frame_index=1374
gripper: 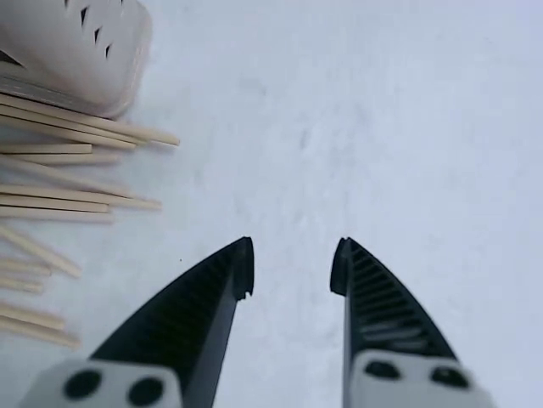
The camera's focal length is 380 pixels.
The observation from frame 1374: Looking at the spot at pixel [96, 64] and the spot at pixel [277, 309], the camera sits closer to the spot at pixel [96, 64].
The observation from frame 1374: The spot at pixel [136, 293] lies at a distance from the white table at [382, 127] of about 18.2 centimeters.
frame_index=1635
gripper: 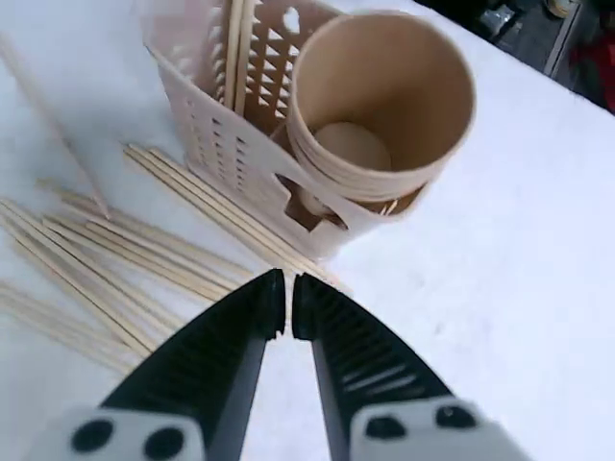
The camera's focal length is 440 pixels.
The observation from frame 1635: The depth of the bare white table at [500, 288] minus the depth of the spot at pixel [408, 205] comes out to 16.1 centimeters.
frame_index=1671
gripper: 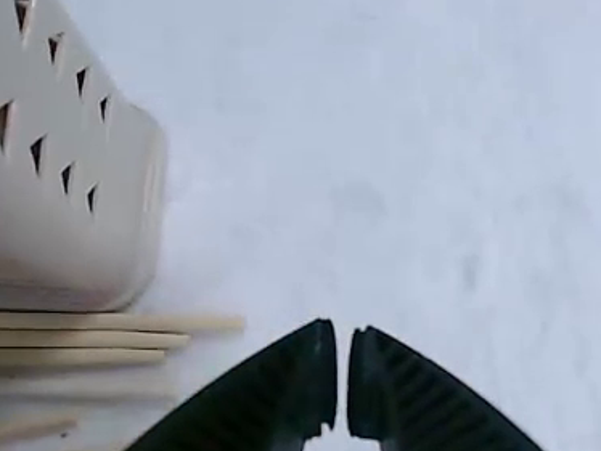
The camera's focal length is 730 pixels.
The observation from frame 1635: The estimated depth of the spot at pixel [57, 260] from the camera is 31.6 centimeters.
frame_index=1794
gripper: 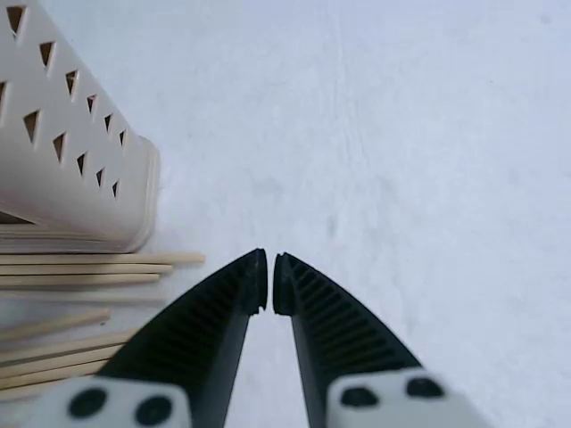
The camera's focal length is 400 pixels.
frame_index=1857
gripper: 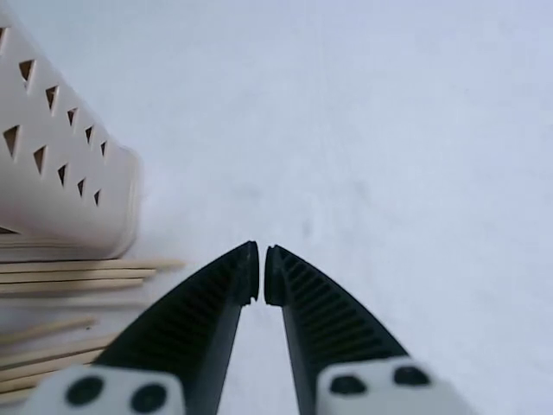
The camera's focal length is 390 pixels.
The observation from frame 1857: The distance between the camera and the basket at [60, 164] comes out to 16.3 centimeters.
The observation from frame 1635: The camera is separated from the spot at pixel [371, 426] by 7.7 centimeters.
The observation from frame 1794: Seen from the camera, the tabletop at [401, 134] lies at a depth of 24.8 centimeters.
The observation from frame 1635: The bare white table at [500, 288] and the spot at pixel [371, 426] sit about 32.3 centimeters from each other.
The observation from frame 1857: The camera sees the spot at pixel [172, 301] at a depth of 10.4 centimeters.
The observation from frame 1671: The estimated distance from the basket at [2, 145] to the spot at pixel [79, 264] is 5.5 centimeters.
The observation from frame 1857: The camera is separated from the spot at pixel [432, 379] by 7.6 centimeters.
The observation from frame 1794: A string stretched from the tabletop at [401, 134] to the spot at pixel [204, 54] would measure 13.7 centimeters.
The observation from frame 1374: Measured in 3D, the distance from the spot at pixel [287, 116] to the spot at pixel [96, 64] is 11.1 centimeters.
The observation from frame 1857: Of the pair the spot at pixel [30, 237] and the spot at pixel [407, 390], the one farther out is the spot at pixel [30, 237].
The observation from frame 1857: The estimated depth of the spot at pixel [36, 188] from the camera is 14.8 centimeters.
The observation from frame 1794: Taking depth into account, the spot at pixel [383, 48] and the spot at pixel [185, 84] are 13.0 centimeters apart.
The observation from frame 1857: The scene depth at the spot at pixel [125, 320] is 22.5 centimeters.
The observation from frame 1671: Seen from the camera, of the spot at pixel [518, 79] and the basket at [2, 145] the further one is the spot at pixel [518, 79].
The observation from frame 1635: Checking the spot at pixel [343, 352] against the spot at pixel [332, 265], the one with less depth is the spot at pixel [343, 352].
